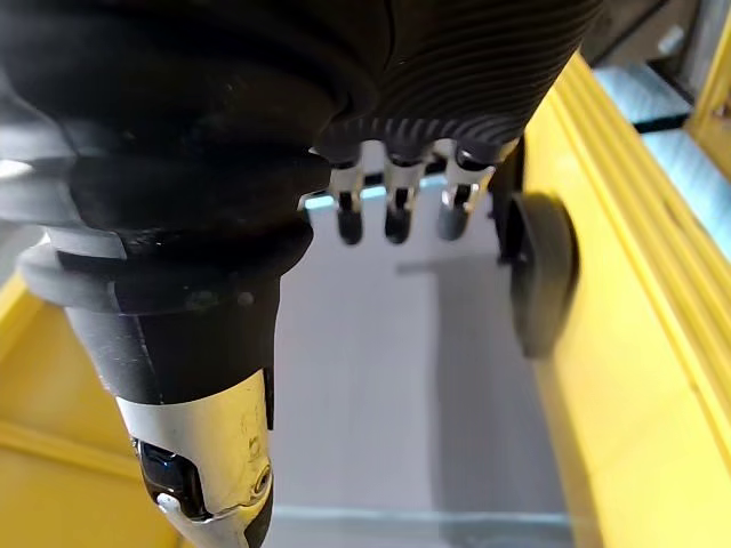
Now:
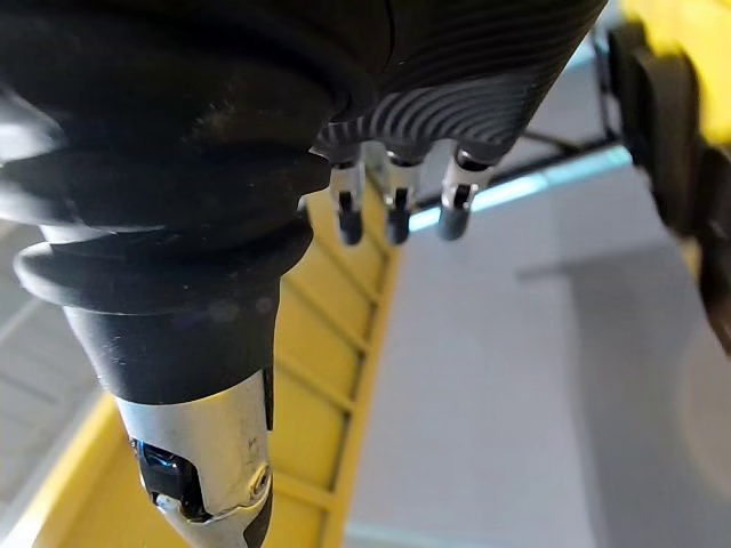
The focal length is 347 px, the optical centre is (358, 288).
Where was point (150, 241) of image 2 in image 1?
on the gripper
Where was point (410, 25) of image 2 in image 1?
on the gripper
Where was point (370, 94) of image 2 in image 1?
on the gripper
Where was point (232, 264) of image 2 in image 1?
on the gripper
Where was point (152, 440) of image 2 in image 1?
on the gripper
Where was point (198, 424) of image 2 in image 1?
on the gripper
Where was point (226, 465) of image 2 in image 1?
on the gripper
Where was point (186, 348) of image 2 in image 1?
on the gripper
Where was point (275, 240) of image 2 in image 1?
on the gripper
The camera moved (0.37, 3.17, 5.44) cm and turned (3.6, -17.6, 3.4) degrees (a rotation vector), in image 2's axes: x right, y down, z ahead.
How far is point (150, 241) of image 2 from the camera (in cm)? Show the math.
In image 1: it moves with the camera, so can't triangulate
Depth by eye ≈ 5.2 cm
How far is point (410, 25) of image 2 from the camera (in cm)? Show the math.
In image 1: it moves with the camera, so can't triangulate
Depth by eye ≈ 6.3 cm
